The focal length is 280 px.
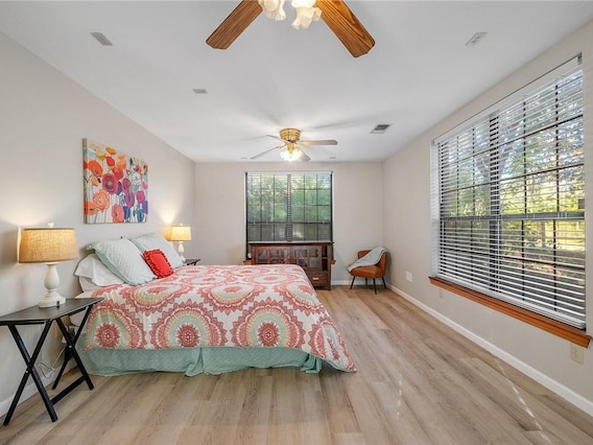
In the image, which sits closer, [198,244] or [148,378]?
[148,378]

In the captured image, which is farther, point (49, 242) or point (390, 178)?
point (390, 178)

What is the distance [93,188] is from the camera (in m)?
2.55

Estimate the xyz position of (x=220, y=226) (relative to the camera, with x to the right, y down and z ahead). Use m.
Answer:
(-1.50, 0.07, 5.45)

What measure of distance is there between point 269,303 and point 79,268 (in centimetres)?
168

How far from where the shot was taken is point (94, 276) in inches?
93.1

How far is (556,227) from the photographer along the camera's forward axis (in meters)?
2.13

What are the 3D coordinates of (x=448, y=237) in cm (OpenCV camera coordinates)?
(190, 19, 356)

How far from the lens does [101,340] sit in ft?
7.16

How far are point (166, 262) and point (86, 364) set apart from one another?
1.11 metres

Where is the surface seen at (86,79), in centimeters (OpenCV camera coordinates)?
(-181, -122, 234)

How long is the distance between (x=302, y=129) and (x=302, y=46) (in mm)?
1585

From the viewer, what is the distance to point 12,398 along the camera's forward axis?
70.9 inches

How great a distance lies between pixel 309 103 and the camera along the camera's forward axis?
114 inches

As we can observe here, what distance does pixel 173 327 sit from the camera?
219 cm

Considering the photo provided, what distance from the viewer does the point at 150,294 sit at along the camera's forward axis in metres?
2.24

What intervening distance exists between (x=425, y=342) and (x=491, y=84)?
2541 mm

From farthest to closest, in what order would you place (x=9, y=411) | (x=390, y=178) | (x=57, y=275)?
(x=390, y=178), (x=57, y=275), (x=9, y=411)

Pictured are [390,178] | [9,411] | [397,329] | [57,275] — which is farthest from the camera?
[390,178]

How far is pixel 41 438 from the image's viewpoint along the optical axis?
157 cm

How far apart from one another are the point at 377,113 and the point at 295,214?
2.82 m

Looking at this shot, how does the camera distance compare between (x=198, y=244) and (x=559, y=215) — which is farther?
(x=198, y=244)

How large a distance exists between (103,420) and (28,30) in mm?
2556
